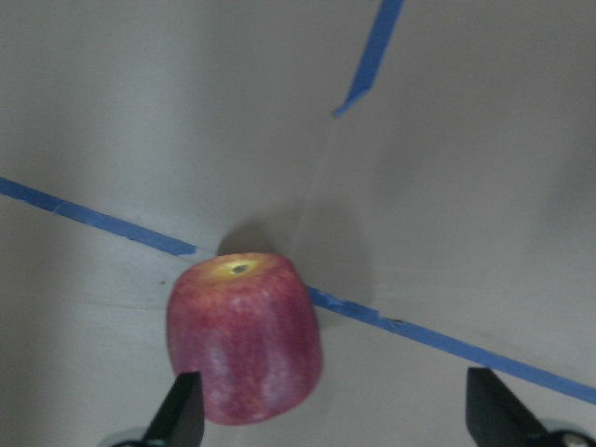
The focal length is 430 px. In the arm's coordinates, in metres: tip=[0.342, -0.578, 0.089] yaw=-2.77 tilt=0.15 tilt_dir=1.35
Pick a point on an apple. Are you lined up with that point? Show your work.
Apple: at (243, 328)
Where the gripper would land: (334, 291)
Gap right in the image ≈ -0.040 m
Gap up in the image ≈ 0.006 m, after correcting for the viewing angle (in raw pixels, the point is below the landing spot)
Image right, in the arm's axes = (cos(yaw), sin(yaw)) = (cos(-2.77), sin(-2.77)) = (-0.932, -0.363)
Image up, in the arm's axes = (-sin(yaw), cos(yaw)) = (0.363, -0.932)
Move = gap right * image right + gap up * image up = -0.040 * (-0.932, -0.363) + 0.006 * (0.363, -0.932) = (0.039, 0.009) m
New position = tip + move = (0.342, -0.578) + (0.039, 0.009) = (0.381, -0.569) m
Distance to move = sqrt(0.039^2 + 0.009^2) = 0.040 m
Lined up (within 0.02 m)? 0.040 >= 0.02, so no
